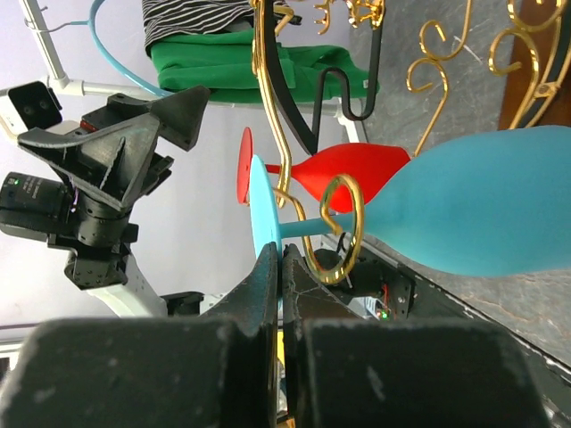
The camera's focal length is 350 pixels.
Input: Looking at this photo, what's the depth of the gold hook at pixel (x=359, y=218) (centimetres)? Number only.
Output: 14.4
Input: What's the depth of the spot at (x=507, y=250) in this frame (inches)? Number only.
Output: 5.4
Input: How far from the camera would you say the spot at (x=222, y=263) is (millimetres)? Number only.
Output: 870
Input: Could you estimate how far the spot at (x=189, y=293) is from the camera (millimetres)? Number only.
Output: 630
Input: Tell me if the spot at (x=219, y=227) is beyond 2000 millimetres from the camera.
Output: no
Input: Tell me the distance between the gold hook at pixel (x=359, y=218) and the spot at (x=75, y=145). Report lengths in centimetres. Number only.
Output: 24.8
